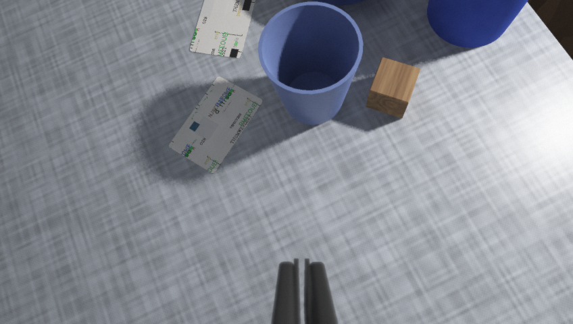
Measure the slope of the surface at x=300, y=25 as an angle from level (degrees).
approximately 82 deg
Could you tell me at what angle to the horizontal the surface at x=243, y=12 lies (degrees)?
approximately 0 deg
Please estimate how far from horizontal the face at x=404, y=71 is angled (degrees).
approximately 0 deg
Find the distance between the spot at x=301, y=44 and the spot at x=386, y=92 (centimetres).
approximately 9 cm
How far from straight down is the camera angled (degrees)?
approximately 18 deg
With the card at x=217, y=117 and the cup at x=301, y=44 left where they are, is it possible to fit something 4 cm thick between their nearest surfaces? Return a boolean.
false
